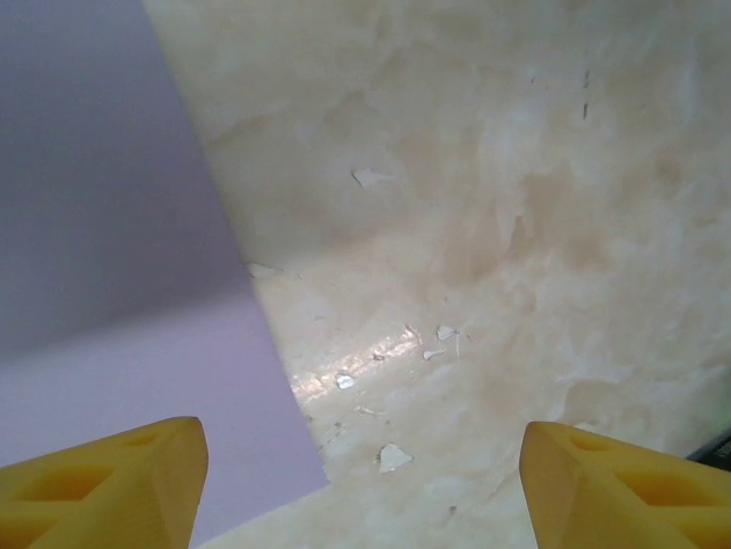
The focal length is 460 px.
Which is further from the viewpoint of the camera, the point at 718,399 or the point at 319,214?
the point at 718,399

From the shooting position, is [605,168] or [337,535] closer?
[337,535]

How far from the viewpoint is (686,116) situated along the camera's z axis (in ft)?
0.784

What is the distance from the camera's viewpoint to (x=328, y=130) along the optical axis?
162mm

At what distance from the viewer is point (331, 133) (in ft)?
0.533

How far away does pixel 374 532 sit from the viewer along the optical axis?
193mm

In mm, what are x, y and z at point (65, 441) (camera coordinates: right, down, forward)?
(-94, 53, 140)

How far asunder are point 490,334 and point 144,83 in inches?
6.44

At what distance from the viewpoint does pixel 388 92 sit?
0.555ft

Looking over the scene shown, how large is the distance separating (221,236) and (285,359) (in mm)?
50

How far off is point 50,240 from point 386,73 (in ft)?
0.408

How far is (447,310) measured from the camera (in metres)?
0.193

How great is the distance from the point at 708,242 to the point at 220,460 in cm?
28.1

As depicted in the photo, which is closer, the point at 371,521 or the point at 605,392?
the point at 371,521

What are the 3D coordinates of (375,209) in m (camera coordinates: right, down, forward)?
(0.004, -0.025, 0.173)

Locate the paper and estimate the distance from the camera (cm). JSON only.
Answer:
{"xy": [111, 285], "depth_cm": 14.0}

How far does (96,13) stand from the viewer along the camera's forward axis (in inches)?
5.09

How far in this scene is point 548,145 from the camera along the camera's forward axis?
204 millimetres
